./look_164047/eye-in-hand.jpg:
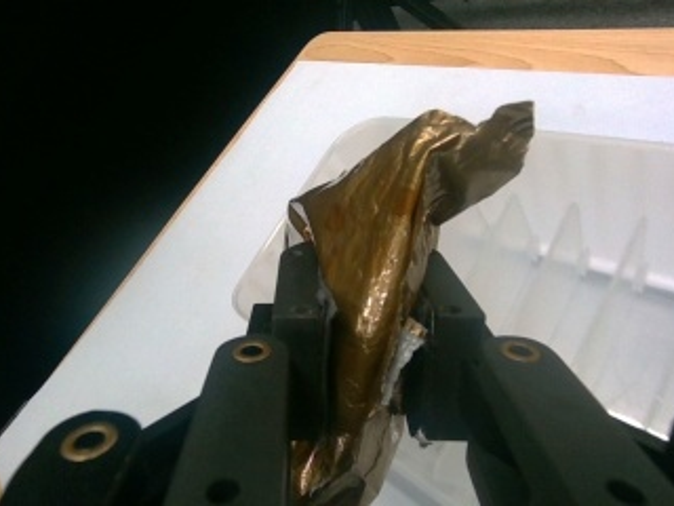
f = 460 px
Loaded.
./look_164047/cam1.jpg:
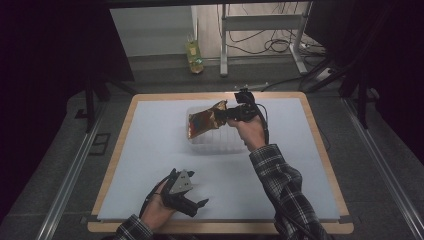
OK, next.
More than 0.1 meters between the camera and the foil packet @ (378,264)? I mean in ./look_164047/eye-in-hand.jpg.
no

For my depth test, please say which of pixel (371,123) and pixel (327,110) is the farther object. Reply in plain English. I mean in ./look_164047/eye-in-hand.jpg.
I'd go with pixel (327,110).

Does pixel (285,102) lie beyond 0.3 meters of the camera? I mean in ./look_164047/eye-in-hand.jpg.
yes

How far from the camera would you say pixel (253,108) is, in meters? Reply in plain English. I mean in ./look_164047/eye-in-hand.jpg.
Somewhere near 0.528 meters.

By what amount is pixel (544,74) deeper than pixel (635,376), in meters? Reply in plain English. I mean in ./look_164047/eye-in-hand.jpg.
Looks like 0.119 meters.

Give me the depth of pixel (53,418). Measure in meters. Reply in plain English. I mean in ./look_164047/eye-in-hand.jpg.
Approximately 0.392 meters.

